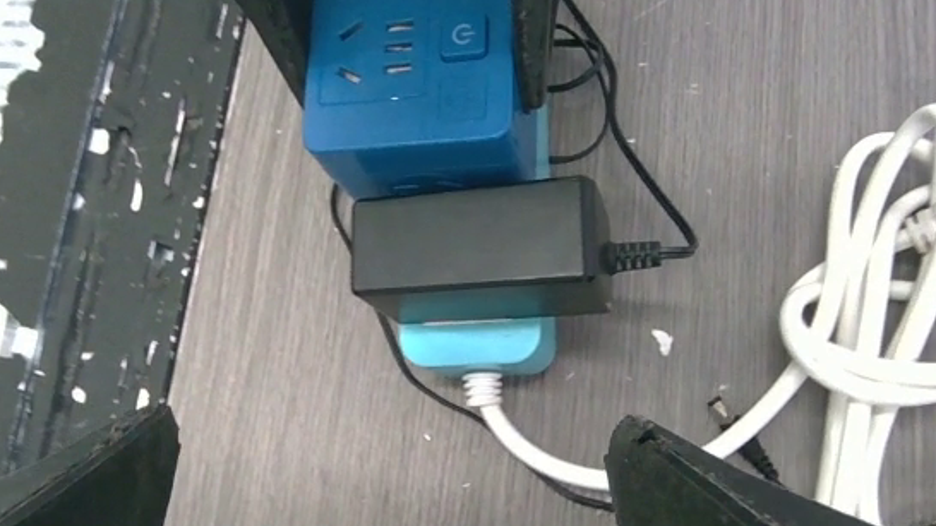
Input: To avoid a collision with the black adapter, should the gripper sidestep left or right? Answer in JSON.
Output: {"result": "left"}
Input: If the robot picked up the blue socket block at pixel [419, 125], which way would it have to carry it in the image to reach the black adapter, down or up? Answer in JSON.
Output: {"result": "down"}
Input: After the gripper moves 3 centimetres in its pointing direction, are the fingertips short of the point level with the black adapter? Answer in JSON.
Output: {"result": true}
